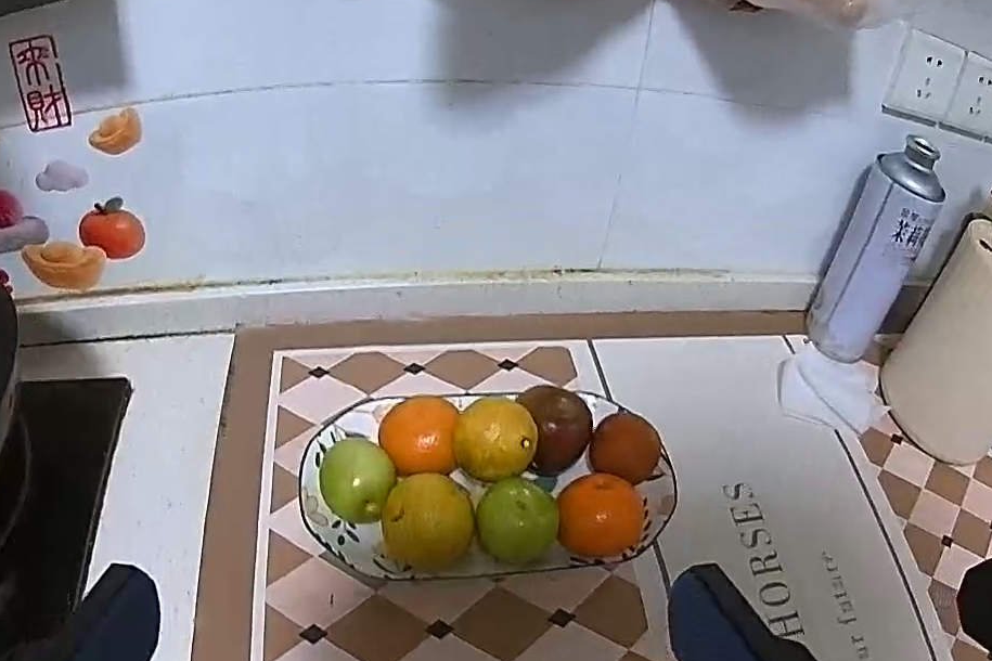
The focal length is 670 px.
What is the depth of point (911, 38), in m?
0.418
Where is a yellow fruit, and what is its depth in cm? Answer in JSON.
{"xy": [499, 432], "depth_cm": 42.9}
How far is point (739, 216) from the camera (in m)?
0.577
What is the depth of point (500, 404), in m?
0.442
